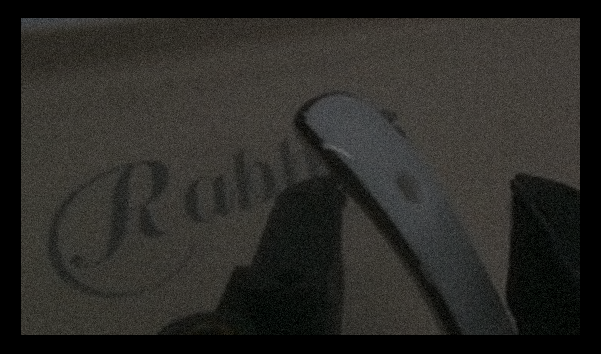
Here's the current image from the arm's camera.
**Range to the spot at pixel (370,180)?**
~8.5 cm

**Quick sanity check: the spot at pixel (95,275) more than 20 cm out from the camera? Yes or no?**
No

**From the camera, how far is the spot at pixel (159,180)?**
~15.6 cm

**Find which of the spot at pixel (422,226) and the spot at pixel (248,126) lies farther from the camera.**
The spot at pixel (248,126)

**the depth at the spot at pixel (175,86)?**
~17.6 cm

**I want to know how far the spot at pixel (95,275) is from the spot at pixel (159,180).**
~2.8 cm

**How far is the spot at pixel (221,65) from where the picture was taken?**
~18.6 cm

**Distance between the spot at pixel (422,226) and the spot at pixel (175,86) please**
~10.7 cm

